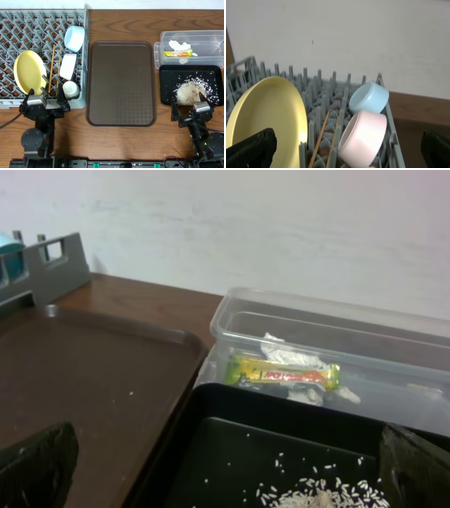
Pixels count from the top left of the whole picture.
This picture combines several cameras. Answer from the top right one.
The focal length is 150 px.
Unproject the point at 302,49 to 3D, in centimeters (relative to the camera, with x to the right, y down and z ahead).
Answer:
(-14.0, -13.7, 60.9)

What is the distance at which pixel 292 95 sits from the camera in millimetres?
315

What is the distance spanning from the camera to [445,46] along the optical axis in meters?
0.525

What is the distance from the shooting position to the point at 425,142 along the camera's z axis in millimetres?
87

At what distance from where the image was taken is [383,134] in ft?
0.787

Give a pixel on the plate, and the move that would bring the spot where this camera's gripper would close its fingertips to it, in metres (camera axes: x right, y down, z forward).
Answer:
(266, 116), offset (-0.120, 0.019, 0.156)

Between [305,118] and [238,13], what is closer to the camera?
[305,118]

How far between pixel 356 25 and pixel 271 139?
0.522 meters

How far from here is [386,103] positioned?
1.190 feet

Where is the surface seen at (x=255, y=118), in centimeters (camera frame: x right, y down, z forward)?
(-12.0, 5.0, 22.8)

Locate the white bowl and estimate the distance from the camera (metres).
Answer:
(362,137), 0.241 metres

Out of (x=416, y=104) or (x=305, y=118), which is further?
(x=416, y=104)

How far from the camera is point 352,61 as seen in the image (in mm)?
599

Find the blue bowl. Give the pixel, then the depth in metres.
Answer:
[369, 97], 0.363 metres

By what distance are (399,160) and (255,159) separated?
0.712ft

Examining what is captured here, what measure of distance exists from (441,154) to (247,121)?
222 millimetres

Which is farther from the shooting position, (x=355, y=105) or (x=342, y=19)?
(x=342, y=19)

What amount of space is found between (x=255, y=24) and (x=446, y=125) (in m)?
0.763

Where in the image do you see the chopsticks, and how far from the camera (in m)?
(319, 142), 0.349 m

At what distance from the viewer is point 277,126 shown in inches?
10.73

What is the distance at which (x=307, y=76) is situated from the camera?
1.842 ft
